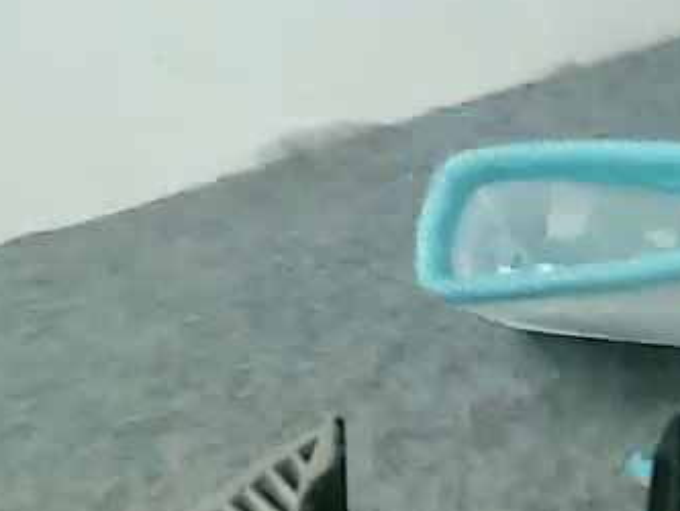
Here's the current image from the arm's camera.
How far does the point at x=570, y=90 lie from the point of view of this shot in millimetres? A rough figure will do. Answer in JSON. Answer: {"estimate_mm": 428}
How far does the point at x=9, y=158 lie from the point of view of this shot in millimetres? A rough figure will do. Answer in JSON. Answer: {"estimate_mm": 432}
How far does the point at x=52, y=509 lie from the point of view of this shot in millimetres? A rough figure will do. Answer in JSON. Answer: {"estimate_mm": 319}
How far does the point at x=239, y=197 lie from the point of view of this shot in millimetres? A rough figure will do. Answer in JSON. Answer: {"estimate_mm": 428}
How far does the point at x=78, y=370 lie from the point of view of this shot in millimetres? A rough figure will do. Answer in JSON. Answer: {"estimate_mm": 367}
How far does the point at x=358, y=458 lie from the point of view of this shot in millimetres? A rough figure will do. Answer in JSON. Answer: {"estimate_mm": 298}
